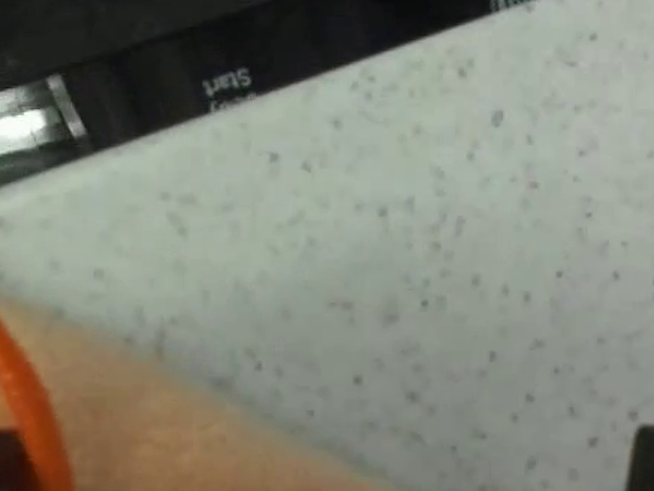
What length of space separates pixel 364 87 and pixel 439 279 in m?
0.037

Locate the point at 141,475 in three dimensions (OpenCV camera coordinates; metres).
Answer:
(-0.028, 0.035, 0.161)

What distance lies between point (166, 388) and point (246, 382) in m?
0.018

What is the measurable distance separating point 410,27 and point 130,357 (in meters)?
0.139

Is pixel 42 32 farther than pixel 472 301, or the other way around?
pixel 42 32

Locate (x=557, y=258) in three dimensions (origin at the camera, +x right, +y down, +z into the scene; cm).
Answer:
(4.1, 0.3, 21.6)

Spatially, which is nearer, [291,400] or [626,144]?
[291,400]

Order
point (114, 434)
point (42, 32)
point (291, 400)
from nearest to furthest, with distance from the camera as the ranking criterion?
1. point (114, 434)
2. point (291, 400)
3. point (42, 32)

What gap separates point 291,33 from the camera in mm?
267

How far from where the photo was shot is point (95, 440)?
160 mm

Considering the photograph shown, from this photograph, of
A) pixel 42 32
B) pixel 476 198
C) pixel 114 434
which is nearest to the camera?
pixel 114 434

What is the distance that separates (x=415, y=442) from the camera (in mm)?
198

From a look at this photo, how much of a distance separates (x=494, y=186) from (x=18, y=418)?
101mm

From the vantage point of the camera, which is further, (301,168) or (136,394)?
(301,168)

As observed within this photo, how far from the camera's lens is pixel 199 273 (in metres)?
0.182

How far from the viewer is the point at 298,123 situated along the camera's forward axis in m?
0.194

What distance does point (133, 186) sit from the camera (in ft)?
0.585

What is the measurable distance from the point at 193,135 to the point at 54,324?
0.040 meters

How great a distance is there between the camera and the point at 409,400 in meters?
0.198

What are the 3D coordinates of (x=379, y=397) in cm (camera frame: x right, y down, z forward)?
(0.9, 2.7, 19.6)

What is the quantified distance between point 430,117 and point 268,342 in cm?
5.1

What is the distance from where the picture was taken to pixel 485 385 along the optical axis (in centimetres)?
20.6

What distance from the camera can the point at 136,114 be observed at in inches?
9.41
